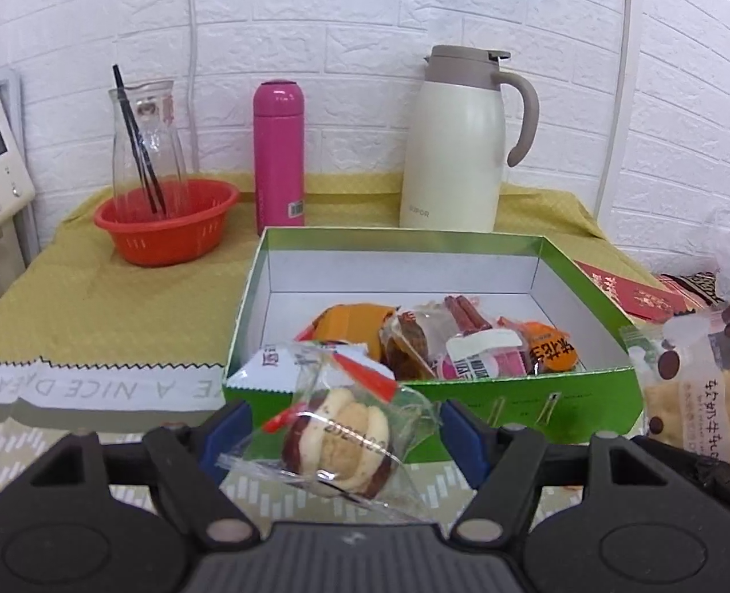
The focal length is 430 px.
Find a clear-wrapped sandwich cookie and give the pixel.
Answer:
[344,446]

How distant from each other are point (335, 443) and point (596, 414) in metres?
0.21

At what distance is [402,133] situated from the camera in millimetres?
587

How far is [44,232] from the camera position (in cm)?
56.0

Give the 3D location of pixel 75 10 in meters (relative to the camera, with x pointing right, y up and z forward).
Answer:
(-0.414, 0.416, 0.401)

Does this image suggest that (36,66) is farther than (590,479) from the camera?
Yes

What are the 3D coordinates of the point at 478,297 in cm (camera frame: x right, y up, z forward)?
(11.7, -0.1, 43.0)

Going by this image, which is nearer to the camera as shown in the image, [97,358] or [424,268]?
[97,358]

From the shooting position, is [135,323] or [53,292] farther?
[53,292]

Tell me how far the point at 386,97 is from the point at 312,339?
1.314 feet

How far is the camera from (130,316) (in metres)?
0.36

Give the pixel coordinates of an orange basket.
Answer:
[167, 226]

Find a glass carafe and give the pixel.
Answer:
[146, 151]

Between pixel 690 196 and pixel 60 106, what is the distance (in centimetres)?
117.3

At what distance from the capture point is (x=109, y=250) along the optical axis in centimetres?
48.4

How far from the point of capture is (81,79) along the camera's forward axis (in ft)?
1.51

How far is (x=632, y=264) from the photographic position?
0.56 m

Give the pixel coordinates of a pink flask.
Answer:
[279, 154]

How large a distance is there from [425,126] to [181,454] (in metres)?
0.49

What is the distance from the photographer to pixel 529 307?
1.387 feet

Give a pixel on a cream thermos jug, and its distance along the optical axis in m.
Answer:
(458, 140), 0.486 m

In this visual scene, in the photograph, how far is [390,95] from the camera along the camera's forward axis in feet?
1.82
